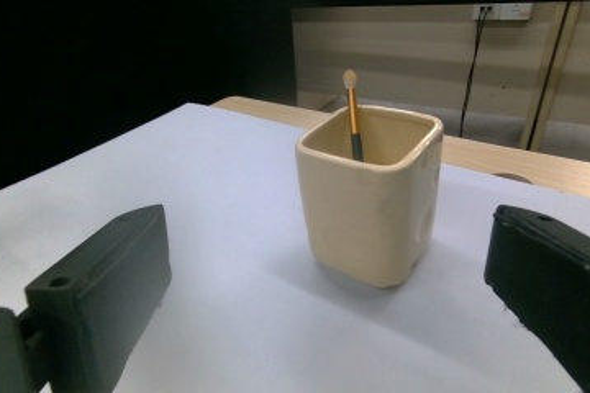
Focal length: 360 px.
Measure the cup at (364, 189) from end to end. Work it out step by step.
Physical size: about 13.0 cm
Edges: (356, 277), (372, 107)
Apparent size = sqrt((372 - 356)^2 + (277 - 107)^2) = 171 px
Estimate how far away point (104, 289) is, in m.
0.07
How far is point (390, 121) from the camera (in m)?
0.27
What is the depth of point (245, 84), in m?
1.39
